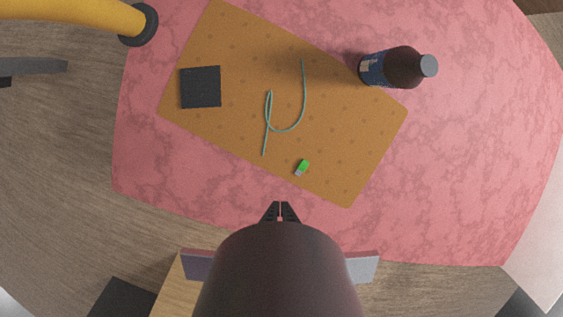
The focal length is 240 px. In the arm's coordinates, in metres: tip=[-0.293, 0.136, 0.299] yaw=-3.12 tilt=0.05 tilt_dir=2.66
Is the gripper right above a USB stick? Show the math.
USB stick: at (302, 166)
Going straight down, the gripper lands at: (274, 134)
Offset right in the image ≈ 0.053 m
Offset up in the image ≈ -0.061 m
Image right, in the arm's axes = (cos(yaw), sin(yaw)) = (cos(-3.12), sin(-3.12)) = (-1.000, -0.022)
Image up, in the arm's axes = (-sin(yaw), cos(yaw)) = (0.022, -1.000)
Move = offset right * image right + offset up * image up = 0.053 * (-1.000, -0.022) + (-0.061) * (0.022, -1.000) = (-0.054, 0.060) m
New position = tip + move = (-0.293, 0.136) + (-0.054, 0.060) = (-0.347, 0.196) m
Length of the move = sqrt((-0.054)^2 + 0.060^2) = 0.081 m
Lined up (within 0.02 m)? 0.081 >= 0.02, so no
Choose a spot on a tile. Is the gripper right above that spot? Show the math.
Tile: at (201, 87)
Going straight down, the gripper lands at: (274, 134)
Offset right in the image ≈ -0.133 m
Offset up in the image ≈ 0.090 m
Image right, in the arm's axes = (cos(yaw), sin(yaw)) = (cos(-3.12), sin(-3.12)) = (-1.000, -0.022)
Image up, in the arm's axes = (-sin(yaw), cos(yaw)) = (0.022, -1.000)
Move = offset right * image right + offset up * image up = -0.133 * (-1.000, -0.022) + 0.090 * (0.022, -1.000) = (0.135, -0.087) m
New position = tip + move = (-0.293, 0.136) + (0.135, -0.087) = (-0.158, 0.049) m
Length of the move = sqrt(0.135^2 + (-0.087)^2) = 0.161 m
Lined up (within 0.02 m)? 0.161 >= 0.02, so no
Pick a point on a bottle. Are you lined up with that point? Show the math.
Bottle: at (397, 68)
Going straight down, the gripper lands at: (274, 134)
Offset right in the image ≈ 0.162 m
Offset up in the image ≈ 0.123 m
Image right, in the arm's axes = (cos(yaw), sin(yaw)) = (cos(-3.12), sin(-3.12)) = (-1.000, -0.022)
Image up, in the arm's axes = (-sin(yaw), cos(yaw)) = (0.022, -1.000)
Move = offset right * image right + offset up * image up = 0.162 * (-1.000, -0.022) + 0.123 * (0.022, -1.000) = (-0.159, -0.127) m
New position = tip + move = (-0.293, 0.136) + (-0.159, -0.127) = (-0.452, 0.009) m
Length of the move = sqrt((-0.159)^2 + (-0.127)^2) = 0.203 m
Lined up (within 0.02 m)? 0.203 >= 0.02, so no
